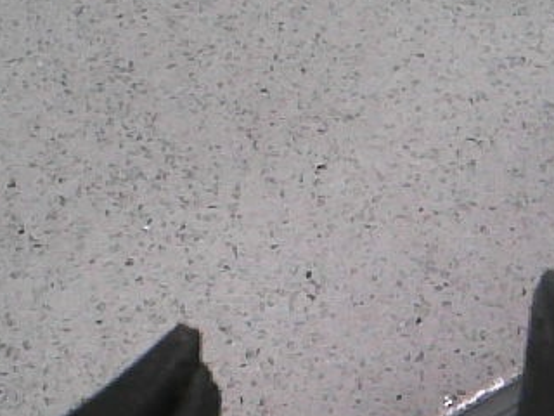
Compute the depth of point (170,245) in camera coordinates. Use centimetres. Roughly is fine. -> Approx. 29 centimetres
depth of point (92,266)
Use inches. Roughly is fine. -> Approx. 12 inches
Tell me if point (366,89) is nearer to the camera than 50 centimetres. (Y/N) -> Y
